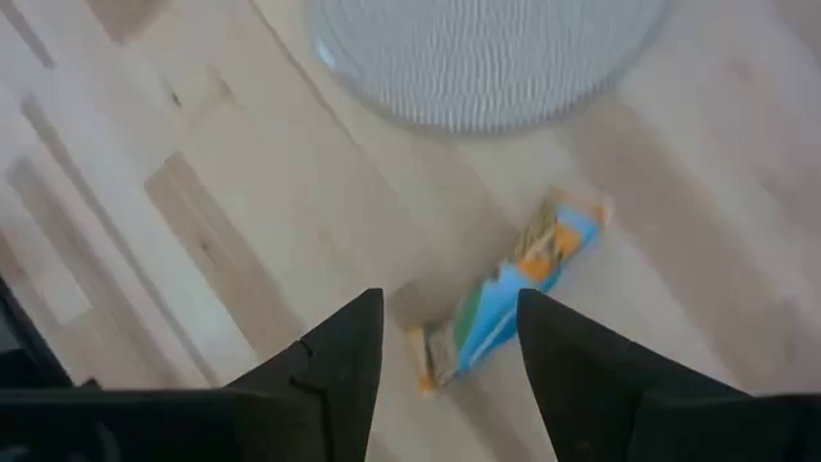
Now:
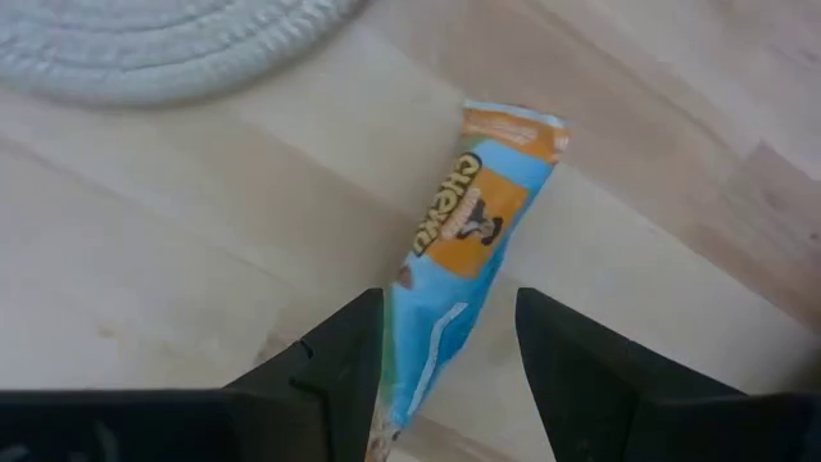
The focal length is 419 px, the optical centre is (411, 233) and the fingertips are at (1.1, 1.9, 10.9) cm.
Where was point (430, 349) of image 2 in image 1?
[495, 329]
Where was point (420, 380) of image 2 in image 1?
[480, 346]
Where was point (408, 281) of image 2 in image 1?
[496, 276]
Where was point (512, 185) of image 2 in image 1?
[573, 232]
